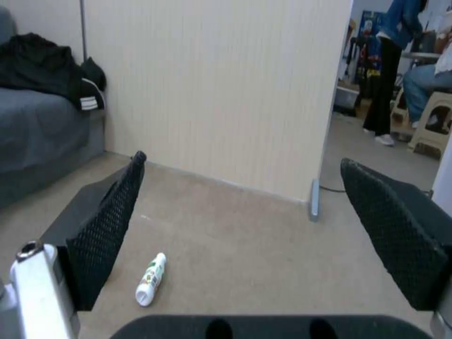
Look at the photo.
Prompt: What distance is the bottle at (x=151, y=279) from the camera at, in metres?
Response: ~0.632 metres

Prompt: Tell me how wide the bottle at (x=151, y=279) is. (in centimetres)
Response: ~5.1 centimetres

